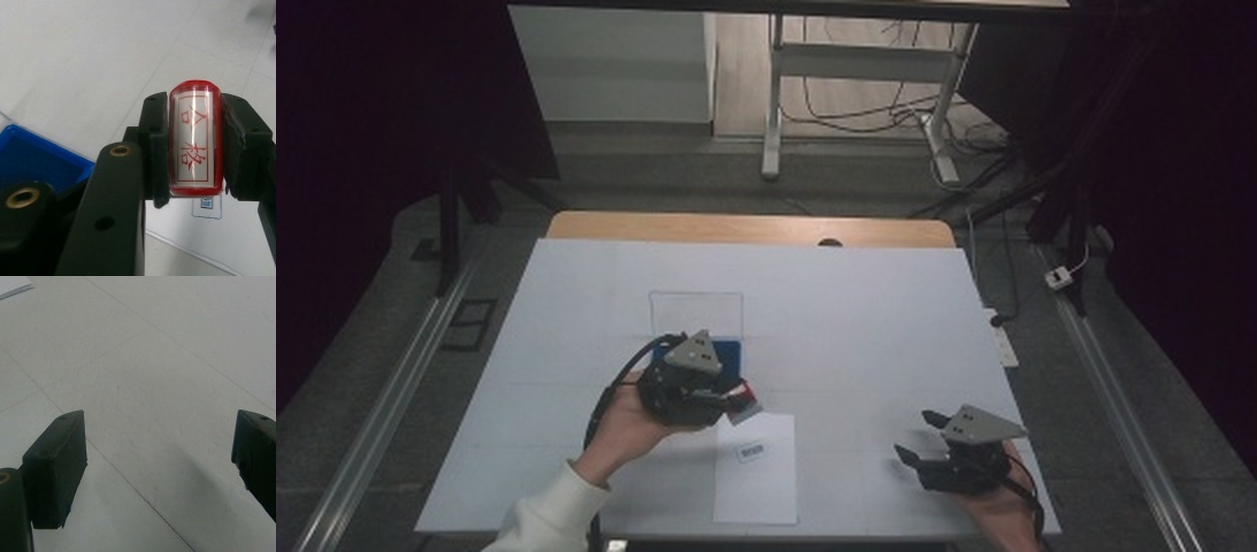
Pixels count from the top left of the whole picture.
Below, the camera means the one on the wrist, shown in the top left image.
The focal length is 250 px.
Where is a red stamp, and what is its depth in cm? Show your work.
Location: (196, 140)
Edges: (195, 80), (195, 197)
Span in the image = 197 − 80 = 117 px
True span ≈ 4.8 cm
Depth = focal length × true span ÷ span in the image = 250 × 4.8 ÷ 117 = 10.3 cm
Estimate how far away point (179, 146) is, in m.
0.101
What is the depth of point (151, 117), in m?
0.094
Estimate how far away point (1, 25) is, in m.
0.270
